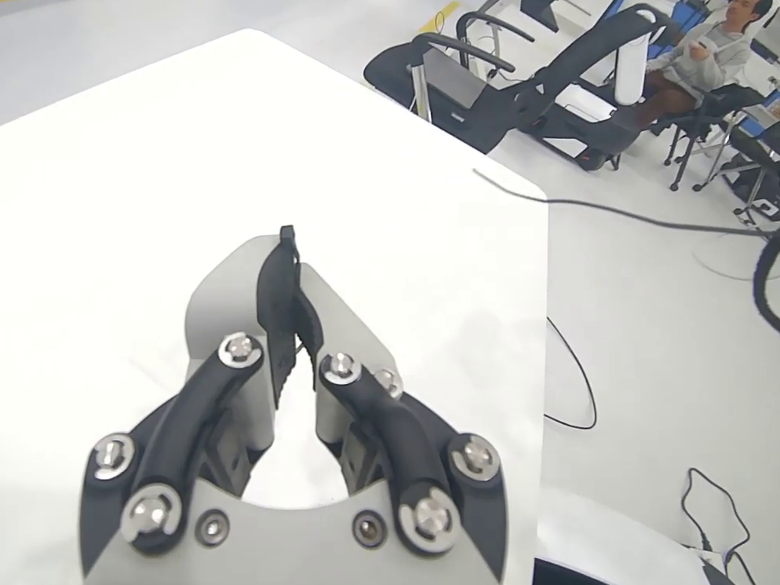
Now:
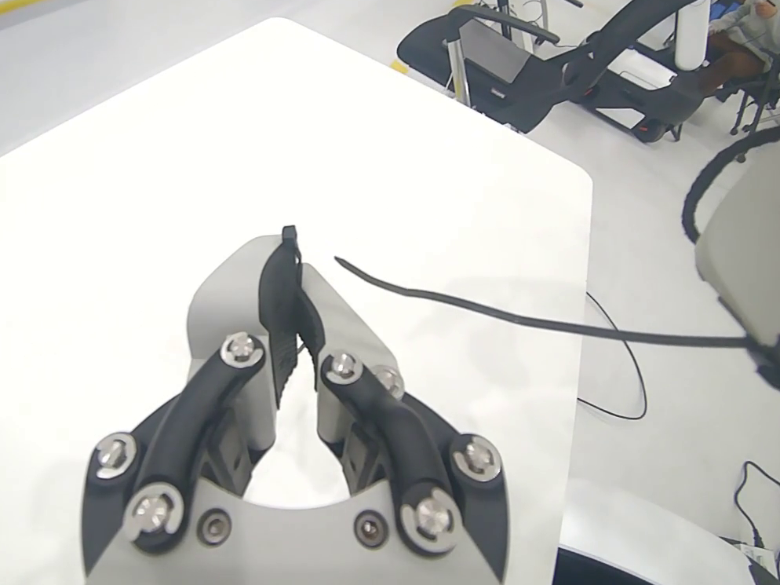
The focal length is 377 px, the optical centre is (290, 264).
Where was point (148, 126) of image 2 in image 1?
[121, 126]
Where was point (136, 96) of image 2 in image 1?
[108, 96]
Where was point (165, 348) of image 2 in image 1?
[138, 354]
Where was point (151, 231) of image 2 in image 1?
[122, 232]
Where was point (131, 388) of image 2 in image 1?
[100, 397]
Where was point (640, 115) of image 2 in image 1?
[583, 145]
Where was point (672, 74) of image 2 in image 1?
[612, 109]
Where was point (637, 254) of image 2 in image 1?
[582, 273]
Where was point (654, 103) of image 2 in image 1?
[596, 134]
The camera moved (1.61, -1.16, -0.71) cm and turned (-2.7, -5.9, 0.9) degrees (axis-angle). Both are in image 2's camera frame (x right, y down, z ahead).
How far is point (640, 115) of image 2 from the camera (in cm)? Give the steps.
In image 1: (583, 145)
Lens distortion: too large to triangulate
Depth by eye ≈ 193.8 cm
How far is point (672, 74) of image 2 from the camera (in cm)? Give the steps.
In image 1: (612, 109)
Lens distortion: too large to triangulate
Depth by eye ≈ 182.4 cm
